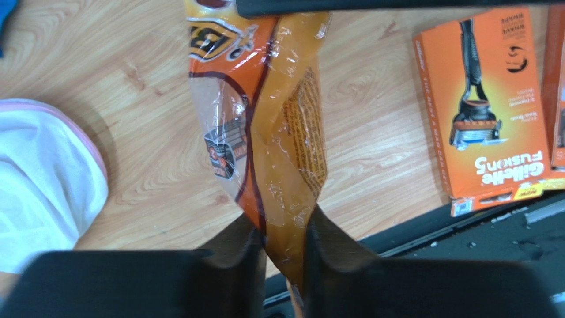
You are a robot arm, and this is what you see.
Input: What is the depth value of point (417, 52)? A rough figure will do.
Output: 29 cm
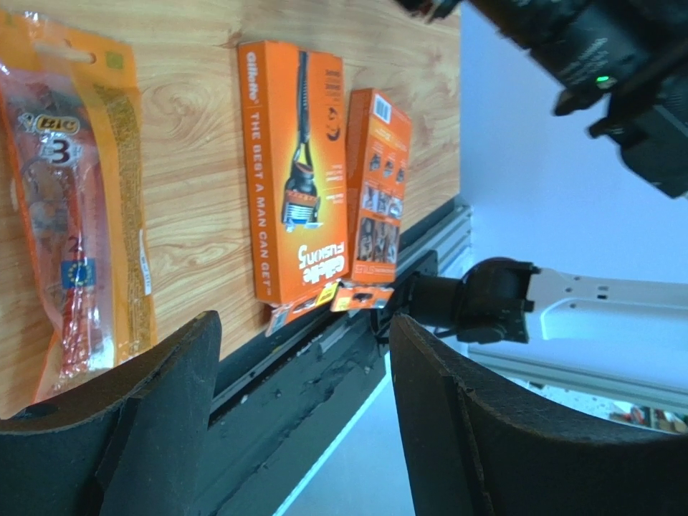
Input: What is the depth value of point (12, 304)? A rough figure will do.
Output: 19 cm
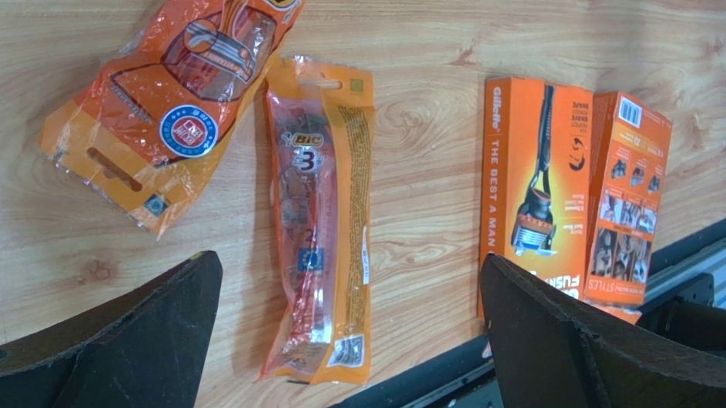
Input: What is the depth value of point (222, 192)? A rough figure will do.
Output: 26 cm
